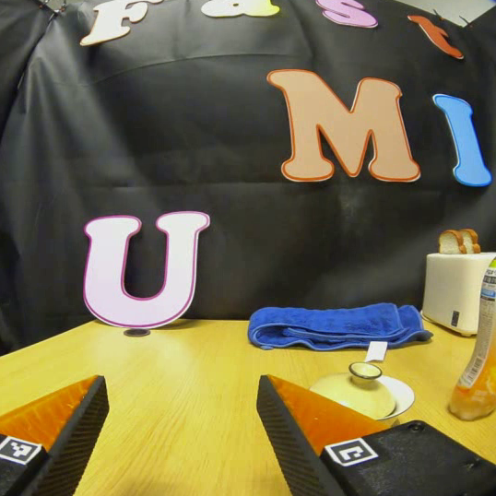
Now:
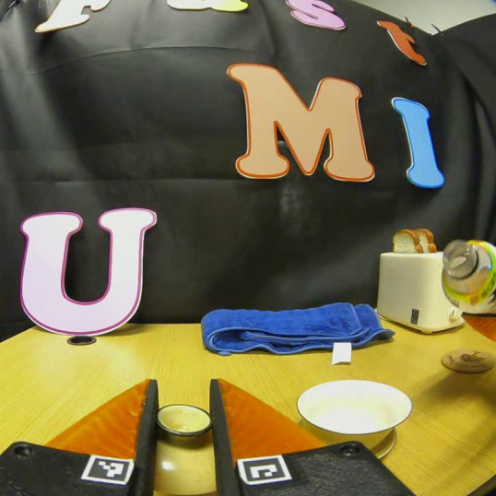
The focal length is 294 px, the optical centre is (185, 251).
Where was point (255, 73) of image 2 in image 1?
[295, 78]
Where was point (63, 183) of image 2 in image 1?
[122, 188]
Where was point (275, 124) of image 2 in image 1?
[317, 127]
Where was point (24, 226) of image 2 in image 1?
[87, 229]
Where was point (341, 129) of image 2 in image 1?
[384, 130]
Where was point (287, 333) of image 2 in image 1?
[327, 330]
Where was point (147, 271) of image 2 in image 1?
[200, 270]
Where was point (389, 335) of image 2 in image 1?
[427, 336]
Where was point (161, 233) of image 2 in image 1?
[215, 235]
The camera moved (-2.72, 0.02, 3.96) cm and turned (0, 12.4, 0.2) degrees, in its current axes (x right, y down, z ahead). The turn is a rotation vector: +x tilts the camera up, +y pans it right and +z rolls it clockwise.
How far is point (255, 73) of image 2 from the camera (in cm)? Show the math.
In image 1: (295, 78)
Lens distortion: too large to triangulate
Depth ≈ 54.6 cm
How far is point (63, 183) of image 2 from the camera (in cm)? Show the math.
In image 1: (122, 188)
Lens distortion: too large to triangulate
Depth ≈ 63.1 cm
